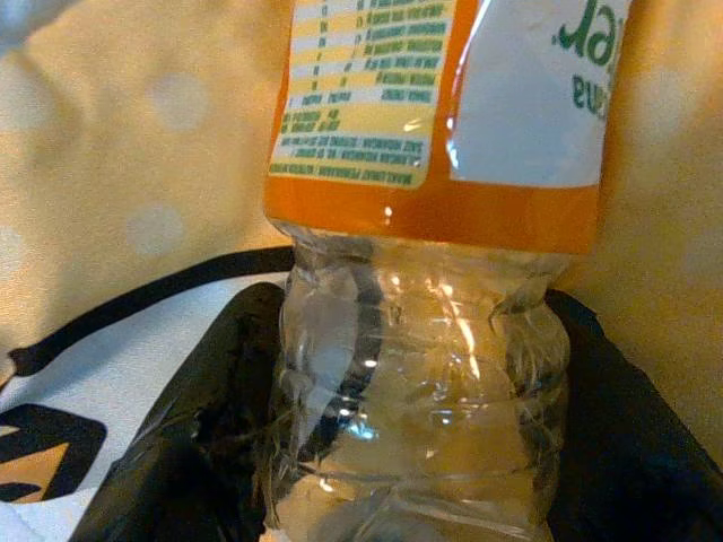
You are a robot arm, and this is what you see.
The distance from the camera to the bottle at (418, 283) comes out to 2.6 in.
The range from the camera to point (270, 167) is 2.9 in.
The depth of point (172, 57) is 3.8 in.
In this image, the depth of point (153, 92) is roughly 3.8 in.
